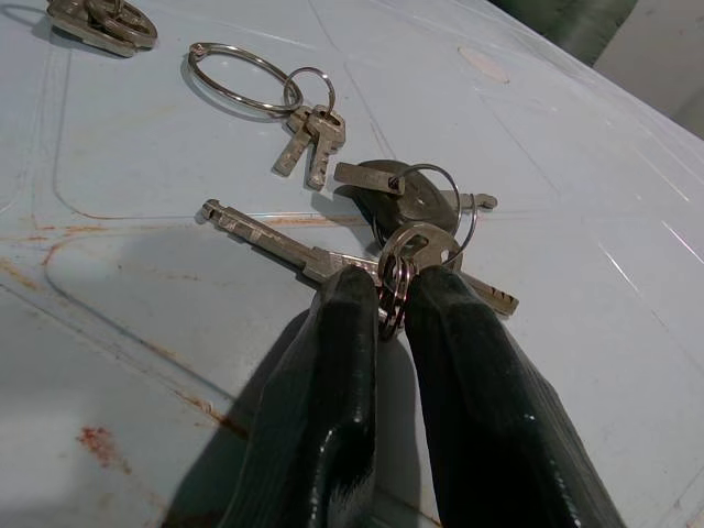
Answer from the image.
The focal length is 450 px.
The spot at pixel (32, 204): less than 3.9 cm from camera?

nope

How far is the spot at pixel (616, 228) from me, looking through this camera (cm)?

22.4

What is the depth value of the spot at pixel (326, 217) (cm)?

13.6

